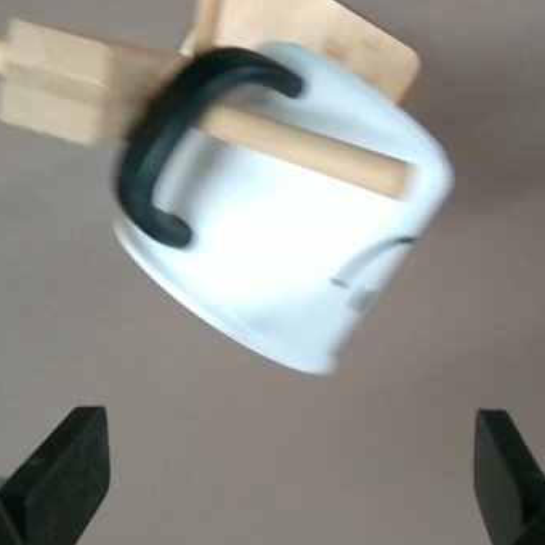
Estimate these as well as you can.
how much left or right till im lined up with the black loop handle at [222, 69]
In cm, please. left by 1.9 centimeters
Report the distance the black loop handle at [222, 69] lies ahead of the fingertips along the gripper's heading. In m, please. 0.009 meters
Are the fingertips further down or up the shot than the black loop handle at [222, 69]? down
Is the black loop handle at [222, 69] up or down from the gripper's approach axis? up
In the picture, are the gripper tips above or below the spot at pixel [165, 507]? above
